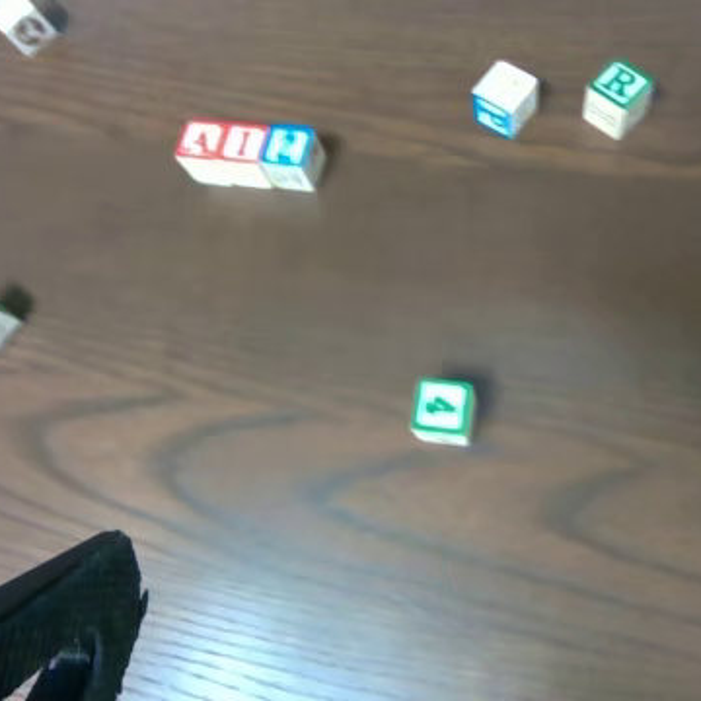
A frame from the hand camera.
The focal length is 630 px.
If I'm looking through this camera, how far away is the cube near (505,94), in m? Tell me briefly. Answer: Looking through the camera, the cube near (505,94) is about 0.396 meters away.
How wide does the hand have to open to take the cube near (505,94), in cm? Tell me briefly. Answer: To grasp the cube near (505,94), the gripper must open about 4.0 centimeters.
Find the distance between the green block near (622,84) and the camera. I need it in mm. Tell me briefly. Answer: Relative to the camera, the green block near (622,84) sits at a depth of 387 millimeters.
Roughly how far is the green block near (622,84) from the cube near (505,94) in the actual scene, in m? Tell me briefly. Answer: The 3D distance between the green block near (622,84) and the cube near (505,94) comes to 0.072 meters.
